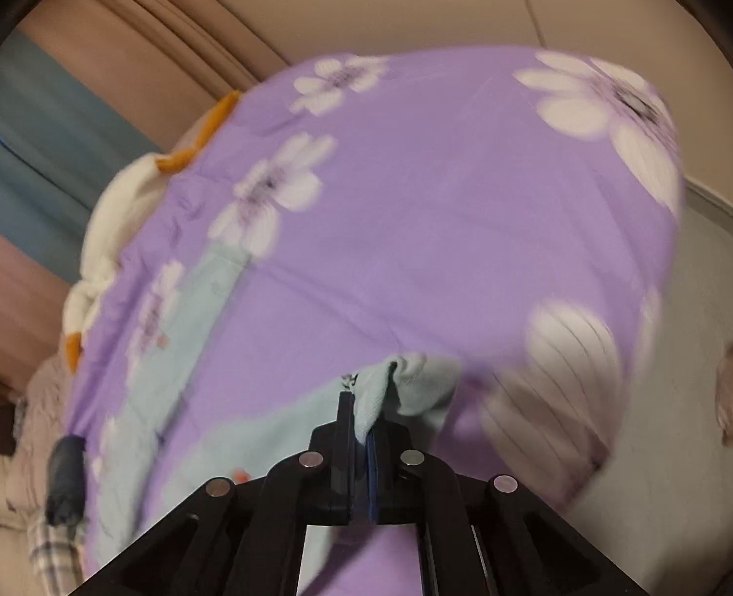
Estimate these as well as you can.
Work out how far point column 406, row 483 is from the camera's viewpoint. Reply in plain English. Measured from the camera, point column 406, row 483 is 6.8 cm away.
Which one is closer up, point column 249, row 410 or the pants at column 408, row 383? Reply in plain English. Of point column 249, row 410 and the pants at column 408, row 383, the shallower in depth is the pants at column 408, row 383.
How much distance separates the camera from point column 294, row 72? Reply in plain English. The z-distance from the camera to point column 294, row 72 is 54.7 cm.
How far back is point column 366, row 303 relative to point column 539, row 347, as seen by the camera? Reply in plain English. The depth offset of point column 366, row 303 relative to point column 539, row 347 is 6.4 cm.
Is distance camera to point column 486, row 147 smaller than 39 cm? Yes
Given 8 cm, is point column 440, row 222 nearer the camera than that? No
